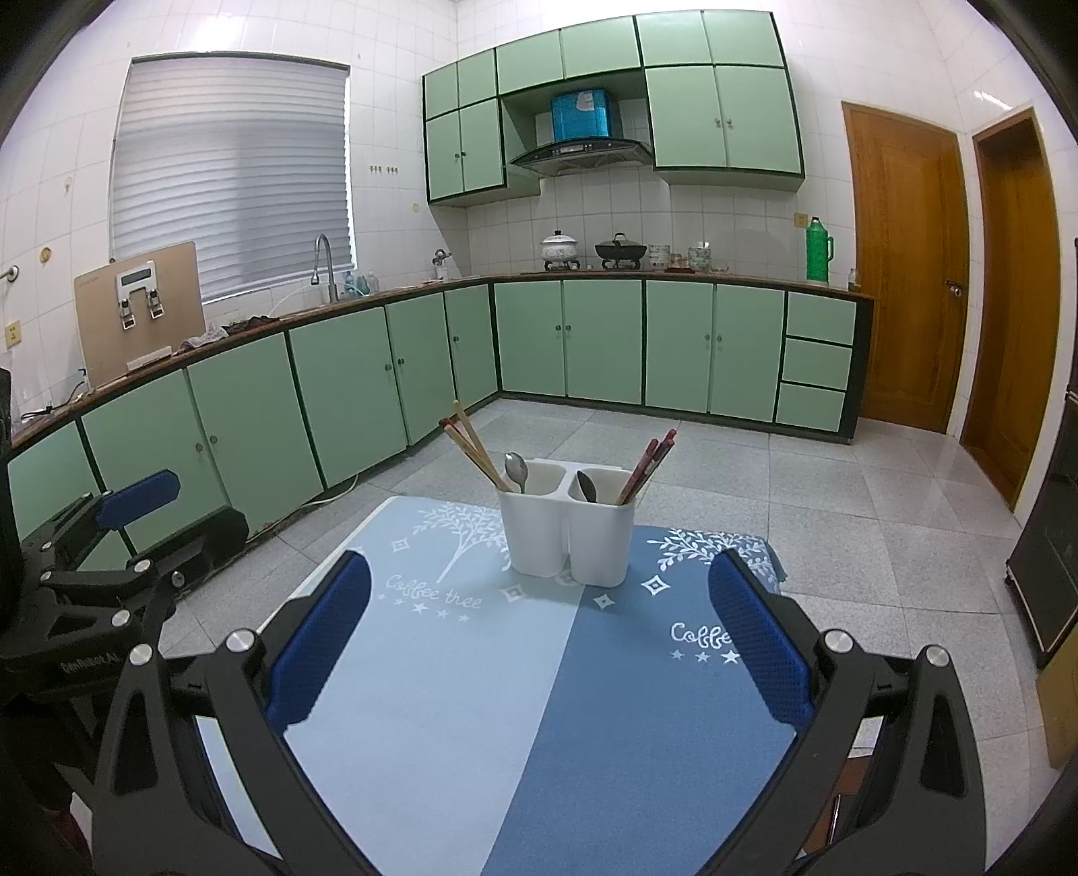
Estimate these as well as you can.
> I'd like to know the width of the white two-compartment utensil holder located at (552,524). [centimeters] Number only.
14.2
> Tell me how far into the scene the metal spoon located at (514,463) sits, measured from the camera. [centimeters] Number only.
48.1
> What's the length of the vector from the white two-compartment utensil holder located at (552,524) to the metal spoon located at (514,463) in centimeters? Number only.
8.6
